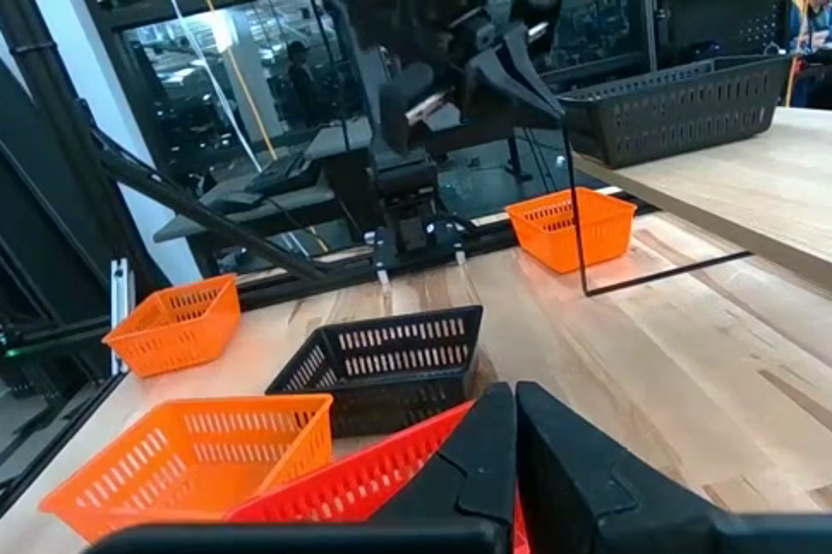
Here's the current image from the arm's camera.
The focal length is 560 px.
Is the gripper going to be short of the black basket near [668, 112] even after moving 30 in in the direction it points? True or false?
False
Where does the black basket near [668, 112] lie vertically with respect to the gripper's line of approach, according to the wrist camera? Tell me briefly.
2 in up.
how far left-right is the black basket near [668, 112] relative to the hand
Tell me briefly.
Something like 6 in to the right.
